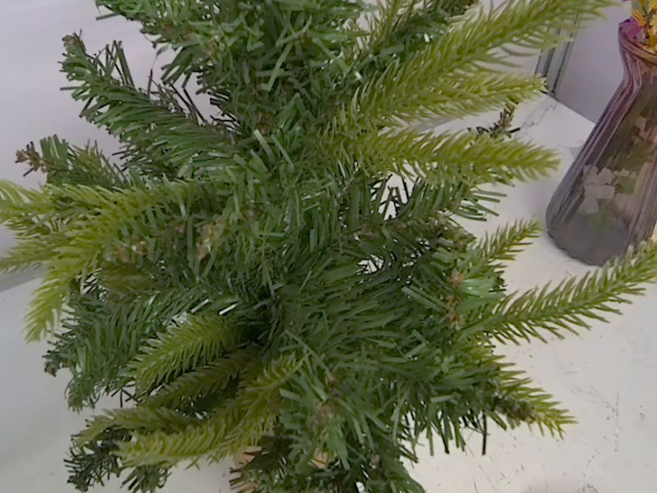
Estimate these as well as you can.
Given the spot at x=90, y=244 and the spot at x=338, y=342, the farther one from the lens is the spot at x=338, y=342.
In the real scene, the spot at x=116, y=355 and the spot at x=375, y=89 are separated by 16.6 centimeters, point to point.
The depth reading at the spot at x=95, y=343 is 25.2 centimeters.
